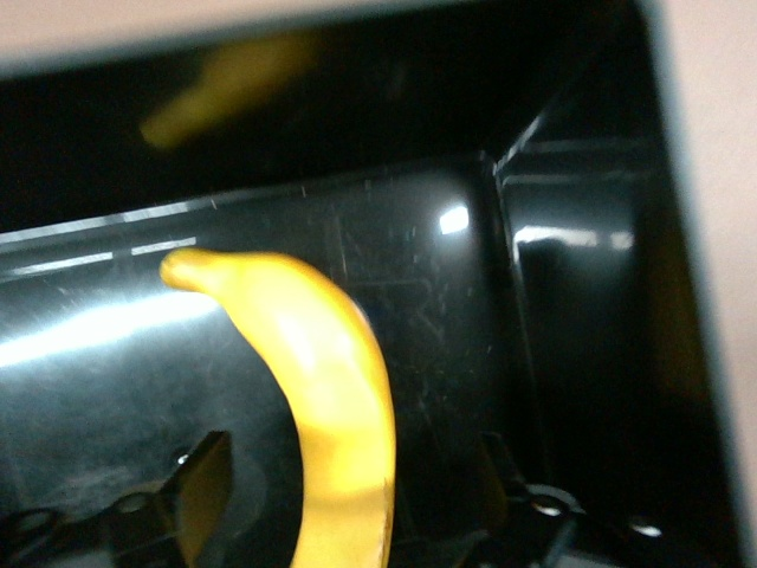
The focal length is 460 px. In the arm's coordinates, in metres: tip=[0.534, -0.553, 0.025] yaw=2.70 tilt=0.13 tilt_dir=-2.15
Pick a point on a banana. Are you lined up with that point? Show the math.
Banana: at (355, 475)
Spot straight below the gripper: (353, 462)
Gap right in the picture ≈ 0.001 m
Gap up in the picture ≈ 0.002 m
Picture right, in the arm's axes = (cos(yaw), sin(yaw)) = (cos(2.70), sin(2.70)) = (-0.904, 0.427)
Picture up, in the arm's axes = (-sin(yaw), cos(yaw)) = (-0.427, -0.904)
Move = gap right × picture right + gap up × picture up = 0.001 × (-0.904, 0.427) + 0.002 × (-0.427, -0.904) = (-0.002, -0.001) m
Target = tip + move = (0.534, -0.553) + (-0.002, -0.001) = (0.532, -0.554) m
Distance to move = √((-0.002)² + (-0.001)²) = 0.002 m
Lined up (within 0.02 m)? 0.002 < 0.02, so yes
